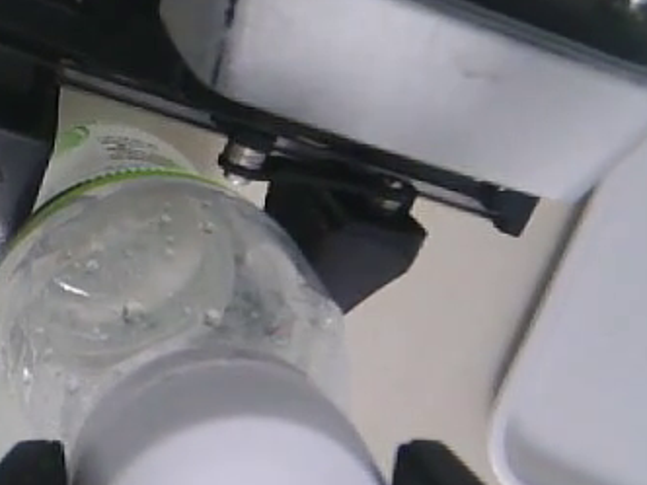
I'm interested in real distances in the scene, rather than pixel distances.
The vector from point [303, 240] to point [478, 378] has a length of 21.0cm.
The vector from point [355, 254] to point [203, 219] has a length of 5.6cm.
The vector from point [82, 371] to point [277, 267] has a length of 4.0cm.
